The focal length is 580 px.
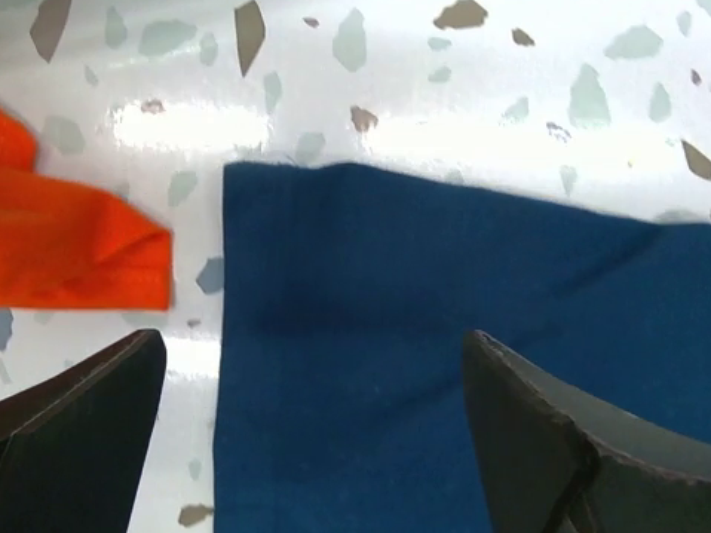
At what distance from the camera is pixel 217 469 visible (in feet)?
0.757

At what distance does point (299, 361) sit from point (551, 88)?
0.140 metres

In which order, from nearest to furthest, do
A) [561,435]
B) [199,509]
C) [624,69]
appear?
1. [561,435]
2. [624,69]
3. [199,509]

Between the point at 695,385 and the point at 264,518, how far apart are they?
0.175 m

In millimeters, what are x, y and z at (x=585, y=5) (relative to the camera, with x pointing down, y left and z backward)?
(-96, -84, -209)

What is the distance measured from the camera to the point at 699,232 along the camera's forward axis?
219 mm

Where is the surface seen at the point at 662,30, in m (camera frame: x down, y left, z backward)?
(-0.087, -0.113, -0.210)

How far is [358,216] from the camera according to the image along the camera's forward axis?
21.8 cm

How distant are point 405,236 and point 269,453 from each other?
3.95 inches

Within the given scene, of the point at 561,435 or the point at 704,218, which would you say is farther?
the point at 704,218

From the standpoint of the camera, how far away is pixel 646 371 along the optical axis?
22.2 centimetres

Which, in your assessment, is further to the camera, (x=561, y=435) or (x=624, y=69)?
(x=624, y=69)

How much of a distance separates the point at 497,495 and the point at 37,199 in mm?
165

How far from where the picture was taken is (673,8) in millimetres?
209

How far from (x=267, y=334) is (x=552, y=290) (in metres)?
0.109

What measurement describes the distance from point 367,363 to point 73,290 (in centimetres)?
11.5

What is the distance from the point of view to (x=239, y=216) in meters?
0.217

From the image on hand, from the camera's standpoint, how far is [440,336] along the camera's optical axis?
0.222 metres

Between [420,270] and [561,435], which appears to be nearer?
[561,435]

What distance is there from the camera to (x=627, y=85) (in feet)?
0.699

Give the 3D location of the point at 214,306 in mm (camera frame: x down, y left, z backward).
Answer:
(15, 55, -224)

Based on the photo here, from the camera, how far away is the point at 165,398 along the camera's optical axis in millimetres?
229

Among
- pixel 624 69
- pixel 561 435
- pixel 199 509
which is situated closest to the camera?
pixel 561 435
